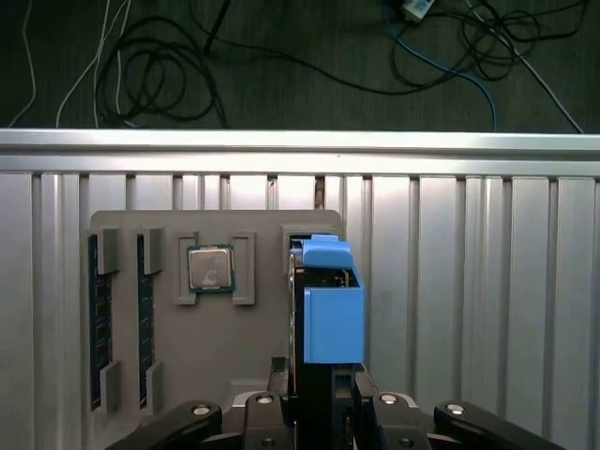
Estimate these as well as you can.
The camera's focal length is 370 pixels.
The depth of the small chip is 293 millimetres.
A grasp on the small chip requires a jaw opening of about 34 millimetres.
